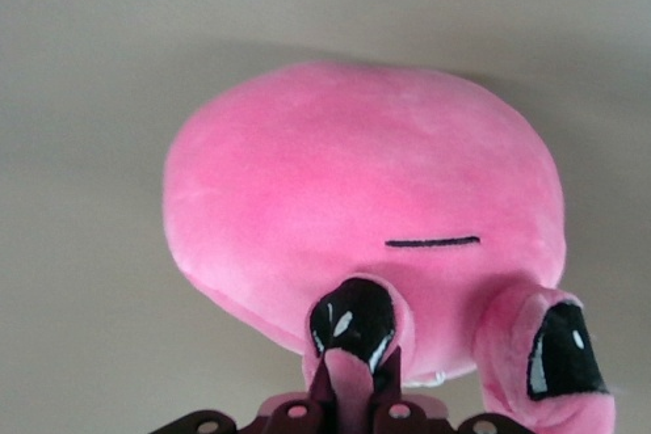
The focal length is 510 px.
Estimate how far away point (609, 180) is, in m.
0.36
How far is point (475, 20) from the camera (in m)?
0.32
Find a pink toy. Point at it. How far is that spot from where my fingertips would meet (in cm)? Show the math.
Where the fingertips would meet: pixel (360, 393), depth ≈ 16.4 cm
Pink toy: pixel (364, 211), depth ≈ 22.0 cm
Forward = object depth − fingertip depth = 22.0 − 16.4 = 5.6 cm
Right of the fingertips ≈ -0.2 cm
Down from the fingertips ≈ -5.8 cm
Straight-line distance = √(forward² + right² + down²) = √(5.6² + (-0.2)² + (-5.8)²) = 8.1 cm
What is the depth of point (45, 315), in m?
0.42
